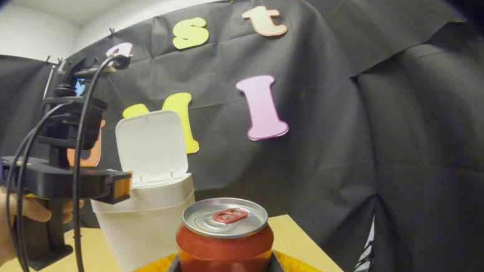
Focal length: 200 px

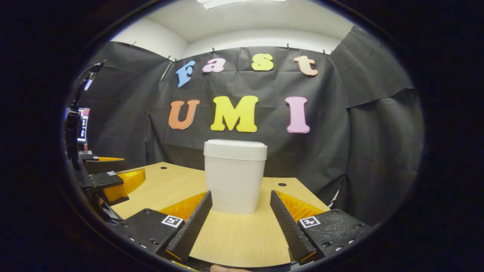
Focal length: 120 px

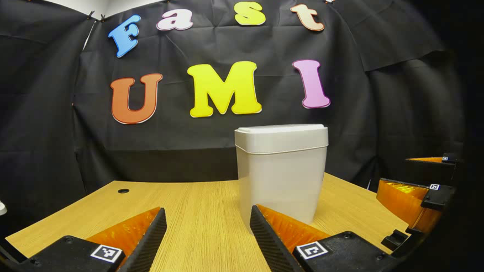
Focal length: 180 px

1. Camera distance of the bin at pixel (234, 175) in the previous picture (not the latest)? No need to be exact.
around 14 in
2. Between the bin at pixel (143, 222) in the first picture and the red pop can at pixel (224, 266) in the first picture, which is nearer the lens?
the red pop can
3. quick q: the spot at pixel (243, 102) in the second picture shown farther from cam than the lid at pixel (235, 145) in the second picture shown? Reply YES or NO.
YES
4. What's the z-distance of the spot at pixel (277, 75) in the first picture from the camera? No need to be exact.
around 32 in
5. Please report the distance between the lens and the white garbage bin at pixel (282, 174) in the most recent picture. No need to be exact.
around 13 in
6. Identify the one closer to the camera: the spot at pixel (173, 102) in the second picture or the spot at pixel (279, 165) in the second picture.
the spot at pixel (279, 165) in the second picture
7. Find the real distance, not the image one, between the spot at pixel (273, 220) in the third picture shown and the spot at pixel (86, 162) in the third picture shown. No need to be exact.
around 41 in
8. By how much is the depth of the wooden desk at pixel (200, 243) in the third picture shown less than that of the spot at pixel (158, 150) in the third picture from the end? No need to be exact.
7 in
